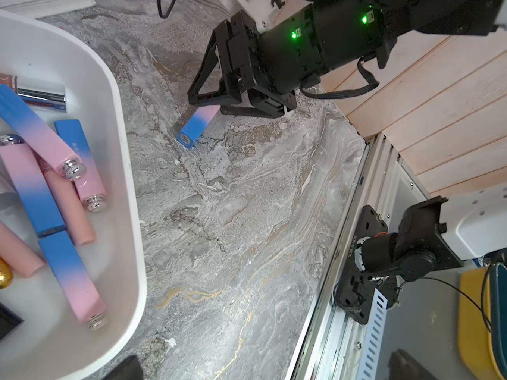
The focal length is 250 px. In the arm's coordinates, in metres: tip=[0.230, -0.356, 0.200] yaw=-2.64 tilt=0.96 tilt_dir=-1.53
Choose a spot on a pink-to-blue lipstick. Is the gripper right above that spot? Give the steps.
Pink-to-blue lipstick: pixel (195, 123)
Spot straight below the gripper: (163, 337)
Offset right in the picture ≈ 0.003 m
Offset up in the picture ≈ 0.224 m
Picture right, in the arm's axes = (cos(yaw), sin(yaw)) = (cos(-2.64), sin(-2.64)) = (-0.877, -0.481)
Picture up, in the arm's axes = (-sin(yaw), cos(yaw)) = (0.481, -0.877)
Move = offset right × picture right + offset up × picture up = 0.003 × (-0.877, -0.481) + 0.224 × (0.481, -0.877) = (0.105, -0.198) m
Target = tip + move = (0.230, -0.356) + (0.105, -0.198) = (0.335, -0.554) m
Length of the move = √(0.105² + (-0.198)²) = 0.224 m
Lined up (within 0.02 m)? 0.224 ≥ 0.02, so no
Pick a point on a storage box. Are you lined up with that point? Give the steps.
Storage box: pixel (131, 223)
Spot straight below the gripper: (163, 337)
Offset right in the picture ≈ -0.048 m
Offset up in the picture ≈ 0.080 m
Picture right, in the arm's axes = (cos(yaw), sin(yaw)) = (cos(-2.64), sin(-2.64)) = (-0.877, -0.481)
Picture up, in the arm's axes = (-sin(yaw), cos(yaw)) = (0.481, -0.877)
Move = offset right × picture right + offset up × picture up = -0.048 × (-0.877, -0.481) + 0.080 × (0.481, -0.877) = (0.081, -0.047) m
Target = tip + move = (0.230, -0.356) + (0.081, -0.047) = (0.311, -0.403) m
Length of the move = √(0.081² + (-0.047)²) = 0.094 m
Lined up (within 0.02 m)? 0.094 ≥ 0.02, so no
